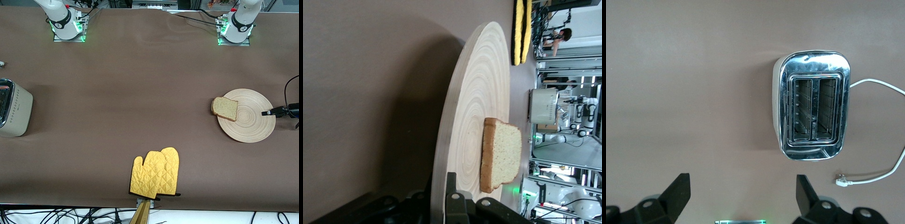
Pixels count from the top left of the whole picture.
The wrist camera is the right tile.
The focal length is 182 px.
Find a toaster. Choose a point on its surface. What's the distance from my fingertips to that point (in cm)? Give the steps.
Where the fingertips would meet: pixel (744, 178), depth ≈ 16.4 cm
Toaster: pixel (814, 105), depth ≈ 39.5 cm
Ahead = object depth - fingertip depth = 39.5 - 16.4 = 23.1 cm
Right of the fingertips ≈ 13.6 cm
Down from the fingertips ≈ -7.6 cm
Total distance = √(ahead² + right² + down²) = √(23.1² + 13.6² + (-7.6)²) = 27.9 cm
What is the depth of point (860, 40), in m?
0.527
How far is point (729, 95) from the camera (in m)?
0.566
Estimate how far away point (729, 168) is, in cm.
63.2
